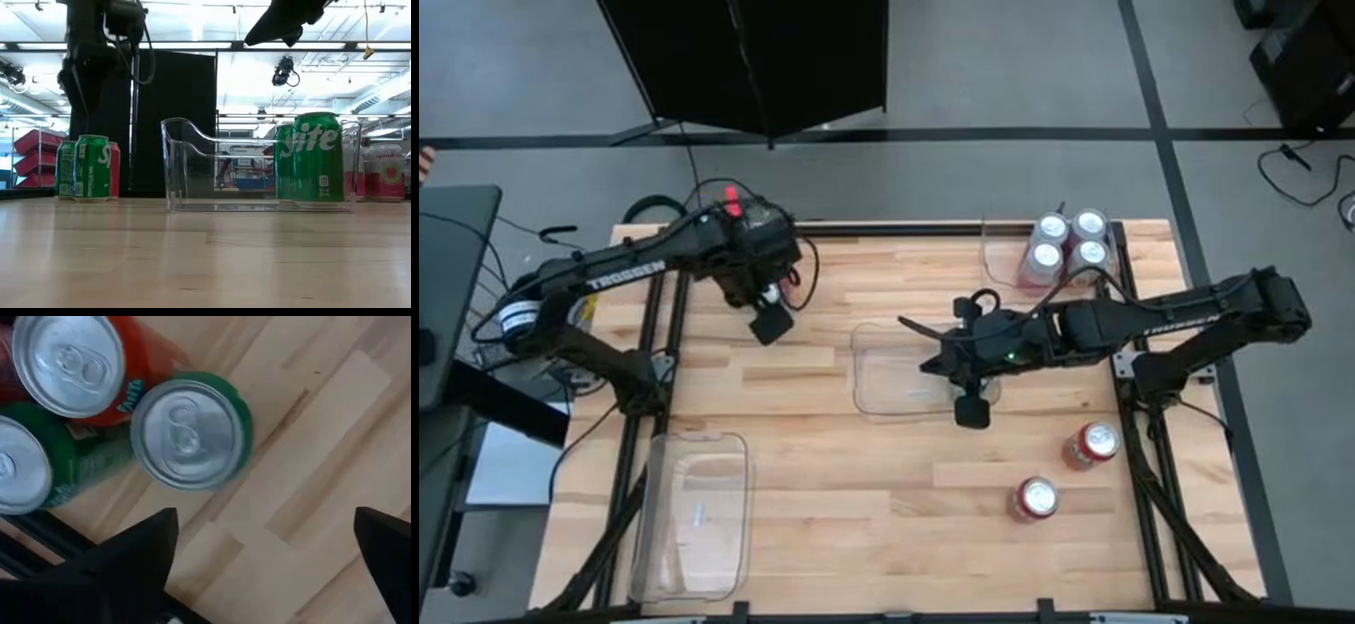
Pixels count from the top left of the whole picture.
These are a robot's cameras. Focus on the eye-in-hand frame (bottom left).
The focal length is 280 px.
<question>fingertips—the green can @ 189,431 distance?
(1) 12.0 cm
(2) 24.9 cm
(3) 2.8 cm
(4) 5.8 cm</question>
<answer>4</answer>
